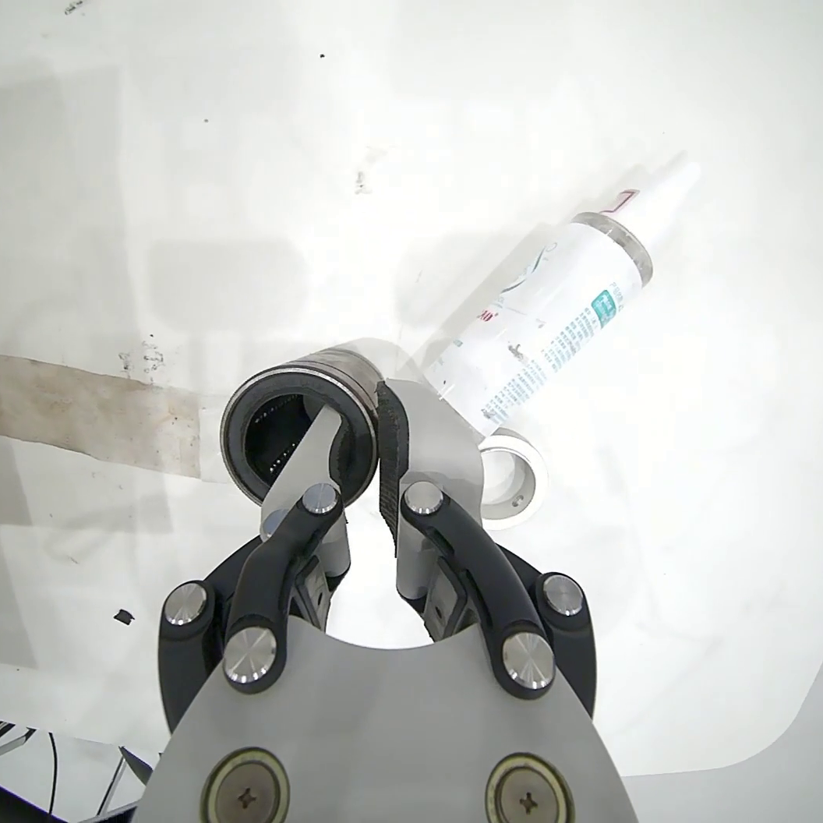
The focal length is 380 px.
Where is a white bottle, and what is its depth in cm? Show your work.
Location: (584, 278)
Edges: (540, 252), (609, 320)
Apparent size = sqrt((609 - 540)^2 + (320 - 252)^2) = 97 px
Physical size: about 3.7 cm
Distance = focal length * physical size / apparent size = 380 * 3.7 / 97 = 14.5 cm
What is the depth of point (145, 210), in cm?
17.2
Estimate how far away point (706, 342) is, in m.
0.172
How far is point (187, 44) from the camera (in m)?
0.155
